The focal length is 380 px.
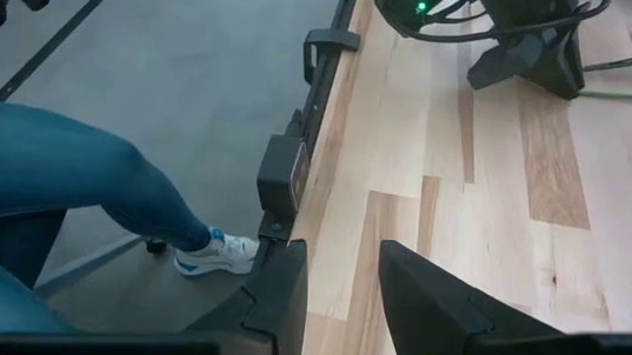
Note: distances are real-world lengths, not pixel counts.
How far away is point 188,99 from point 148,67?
30.8cm

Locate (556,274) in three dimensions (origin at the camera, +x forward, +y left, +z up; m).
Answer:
(0.282, -0.177, -0.072)

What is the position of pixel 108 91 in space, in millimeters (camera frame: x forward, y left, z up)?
(1617, 887, 370)

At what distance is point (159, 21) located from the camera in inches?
75.28

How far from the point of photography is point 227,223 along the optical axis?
123.5 centimetres

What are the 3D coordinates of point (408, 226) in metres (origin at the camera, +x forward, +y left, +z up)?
(0.305, -0.074, -0.039)

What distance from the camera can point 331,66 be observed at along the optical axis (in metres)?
0.421

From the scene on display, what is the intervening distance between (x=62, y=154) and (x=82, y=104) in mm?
1187

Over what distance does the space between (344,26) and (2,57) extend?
6.656 feet

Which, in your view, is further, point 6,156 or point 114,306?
point 114,306

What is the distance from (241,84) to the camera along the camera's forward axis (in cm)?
163.0

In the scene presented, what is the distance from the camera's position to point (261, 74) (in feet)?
5.446

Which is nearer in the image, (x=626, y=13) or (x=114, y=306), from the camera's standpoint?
(x=626, y=13)

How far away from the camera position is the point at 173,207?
0.806m

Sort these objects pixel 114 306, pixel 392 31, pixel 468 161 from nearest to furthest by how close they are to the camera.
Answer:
pixel 468 161, pixel 392 31, pixel 114 306

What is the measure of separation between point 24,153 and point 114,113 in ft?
3.597

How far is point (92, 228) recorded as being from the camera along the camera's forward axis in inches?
48.35

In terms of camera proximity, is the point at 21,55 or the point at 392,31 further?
the point at 21,55

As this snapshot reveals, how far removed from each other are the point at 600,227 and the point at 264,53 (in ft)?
5.349

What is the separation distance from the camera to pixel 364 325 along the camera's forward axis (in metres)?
0.260

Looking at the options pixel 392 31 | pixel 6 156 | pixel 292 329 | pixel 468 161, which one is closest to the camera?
pixel 292 329

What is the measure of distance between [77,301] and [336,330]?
3.633 ft

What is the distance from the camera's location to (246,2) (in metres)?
2.001
